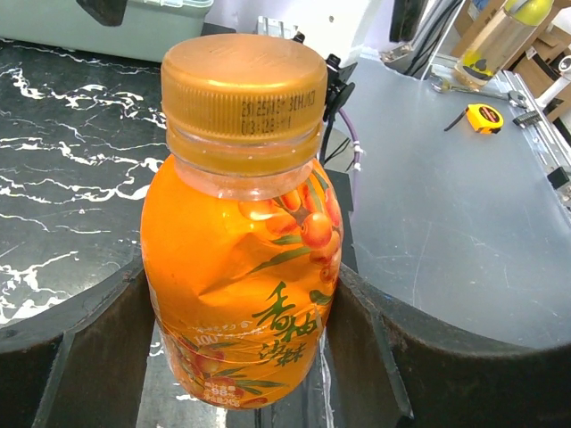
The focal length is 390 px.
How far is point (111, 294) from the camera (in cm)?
10.1
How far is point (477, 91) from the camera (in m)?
0.748
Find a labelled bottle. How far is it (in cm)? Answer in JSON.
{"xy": [476, 57], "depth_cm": 70.3}
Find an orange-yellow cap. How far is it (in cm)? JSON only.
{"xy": [243, 80], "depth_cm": 7.8}
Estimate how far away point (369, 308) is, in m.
0.092
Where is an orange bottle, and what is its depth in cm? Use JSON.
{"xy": [243, 218], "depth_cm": 9.3}
